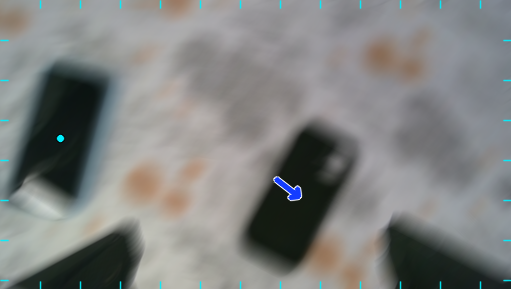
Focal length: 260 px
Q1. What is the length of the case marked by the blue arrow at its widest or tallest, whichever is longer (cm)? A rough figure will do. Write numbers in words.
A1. sixteen centimetres

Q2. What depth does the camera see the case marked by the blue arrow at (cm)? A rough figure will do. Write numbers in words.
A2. twenty-nine centimetres

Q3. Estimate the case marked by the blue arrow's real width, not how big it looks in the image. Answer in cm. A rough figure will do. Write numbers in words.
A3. seven centimetres

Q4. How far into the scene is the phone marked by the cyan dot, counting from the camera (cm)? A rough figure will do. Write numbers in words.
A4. twenty-six centimetres

